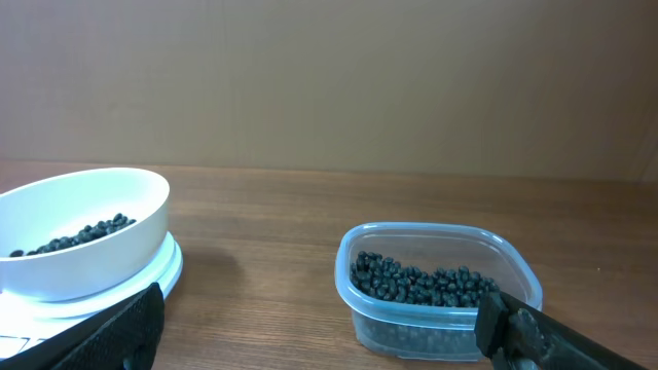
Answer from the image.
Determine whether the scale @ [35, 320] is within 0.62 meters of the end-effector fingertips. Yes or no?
Yes

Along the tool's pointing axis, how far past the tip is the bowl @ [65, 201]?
Roughly 0.250 meters ahead of the tips.

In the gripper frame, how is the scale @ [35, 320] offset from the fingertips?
The fingertips will meet the scale @ [35, 320] after a gripper-frame move of 0.251 meters to the left, 0.154 meters down and 0.137 meters forward.

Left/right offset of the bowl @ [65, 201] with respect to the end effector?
Roughly 0.290 meters to the left for the bowl @ [65, 201].

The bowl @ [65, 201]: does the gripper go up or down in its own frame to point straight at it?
To aim directly at the bowl @ [65, 201], the end effector must shift, in its own frame, down.

